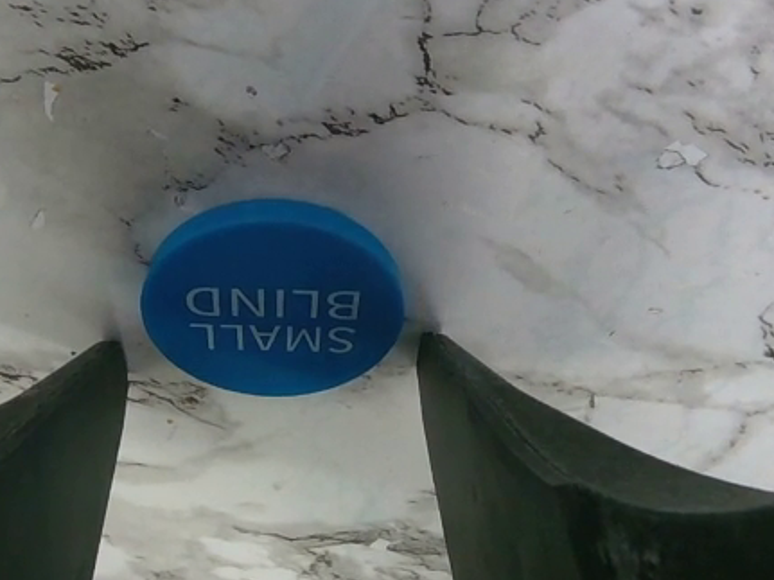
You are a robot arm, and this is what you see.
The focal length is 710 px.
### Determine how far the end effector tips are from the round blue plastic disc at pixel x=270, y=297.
That's about 0.9 in.

